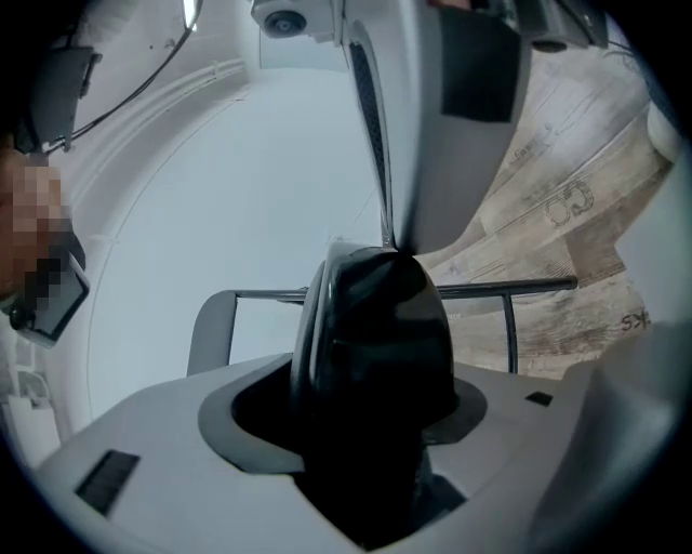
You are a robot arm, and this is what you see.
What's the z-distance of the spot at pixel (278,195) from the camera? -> 94.0 centimetres.
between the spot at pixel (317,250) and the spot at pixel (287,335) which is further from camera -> The spot at pixel (317,250).
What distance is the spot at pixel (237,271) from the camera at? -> 80.0 centimetres.
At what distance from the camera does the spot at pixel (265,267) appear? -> 83.7 centimetres.
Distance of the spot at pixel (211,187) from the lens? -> 88.6 centimetres.
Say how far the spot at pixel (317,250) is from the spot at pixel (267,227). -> 33.6 centimetres.
